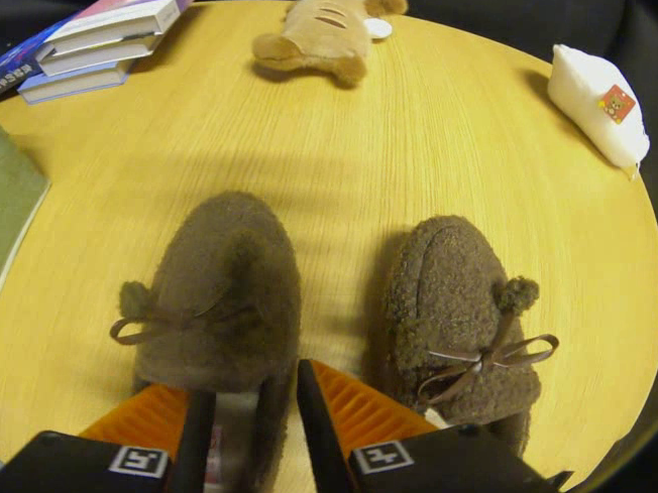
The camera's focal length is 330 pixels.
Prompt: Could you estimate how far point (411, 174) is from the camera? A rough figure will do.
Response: Depth: 26 centimetres.

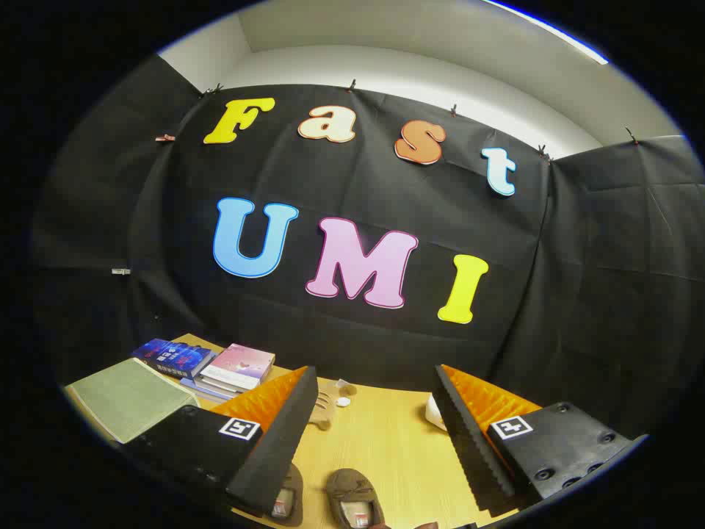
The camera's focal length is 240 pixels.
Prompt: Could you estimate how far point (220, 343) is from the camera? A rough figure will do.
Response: Depth: 90 centimetres.

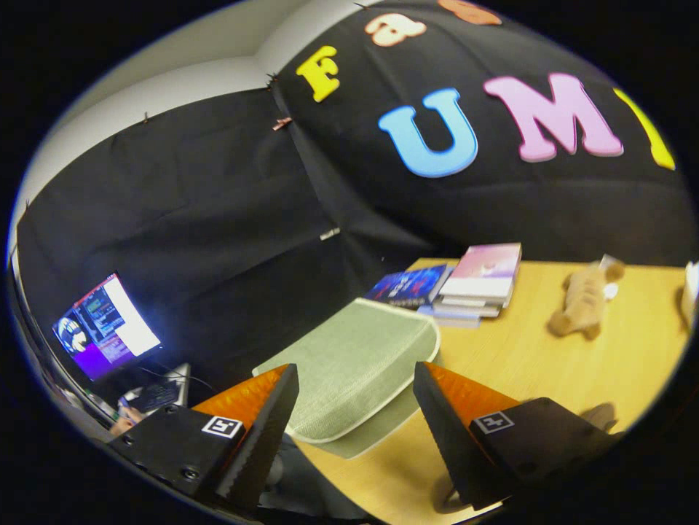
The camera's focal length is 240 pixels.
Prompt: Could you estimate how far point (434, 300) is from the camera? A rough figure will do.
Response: Depth: 57 centimetres.

